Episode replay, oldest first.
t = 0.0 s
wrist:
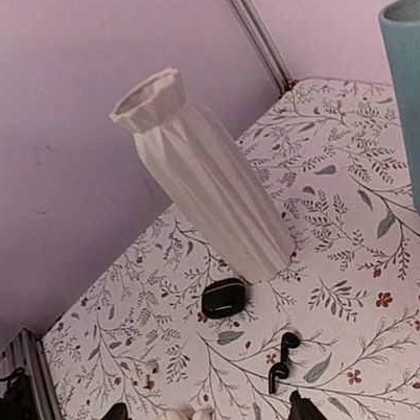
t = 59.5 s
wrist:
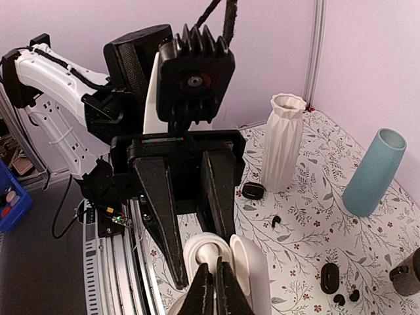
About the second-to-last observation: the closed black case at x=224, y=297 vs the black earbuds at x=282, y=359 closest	black earbuds
